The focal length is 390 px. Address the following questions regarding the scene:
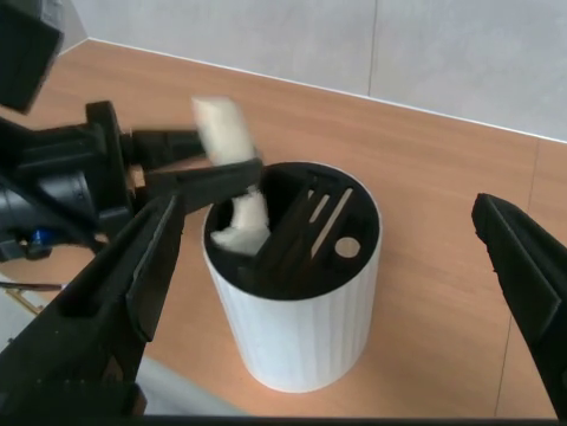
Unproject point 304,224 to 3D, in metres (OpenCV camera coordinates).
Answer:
(0.018, 0.010, 0.326)

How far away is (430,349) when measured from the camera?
0.438m

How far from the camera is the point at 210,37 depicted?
82.3cm

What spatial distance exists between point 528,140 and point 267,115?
0.475 meters

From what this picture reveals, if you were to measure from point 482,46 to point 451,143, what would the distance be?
161 mm

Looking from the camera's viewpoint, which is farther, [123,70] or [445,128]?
[123,70]

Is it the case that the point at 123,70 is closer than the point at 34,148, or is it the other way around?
the point at 34,148

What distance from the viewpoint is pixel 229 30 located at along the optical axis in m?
0.785

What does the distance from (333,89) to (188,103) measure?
1.048ft

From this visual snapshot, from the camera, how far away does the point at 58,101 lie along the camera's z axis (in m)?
0.935

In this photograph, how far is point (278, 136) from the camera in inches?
28.72

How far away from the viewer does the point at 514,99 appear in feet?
1.964

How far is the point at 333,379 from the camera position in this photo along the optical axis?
16.26 inches

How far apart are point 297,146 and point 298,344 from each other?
44.1 cm

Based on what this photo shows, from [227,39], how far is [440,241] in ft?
1.947

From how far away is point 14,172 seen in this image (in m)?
0.242

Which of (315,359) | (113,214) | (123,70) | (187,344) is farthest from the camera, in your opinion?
(123,70)

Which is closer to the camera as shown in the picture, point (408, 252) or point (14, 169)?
point (14, 169)

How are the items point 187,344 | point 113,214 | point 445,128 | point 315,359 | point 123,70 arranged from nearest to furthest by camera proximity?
1. point 113,214
2. point 315,359
3. point 187,344
4. point 445,128
5. point 123,70

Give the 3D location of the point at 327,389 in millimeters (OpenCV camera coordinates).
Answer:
(49, 195, 420)

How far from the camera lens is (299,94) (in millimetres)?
783

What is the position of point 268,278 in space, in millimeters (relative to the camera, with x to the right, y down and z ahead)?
(-11, 52, 305)

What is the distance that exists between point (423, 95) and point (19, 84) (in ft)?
2.032
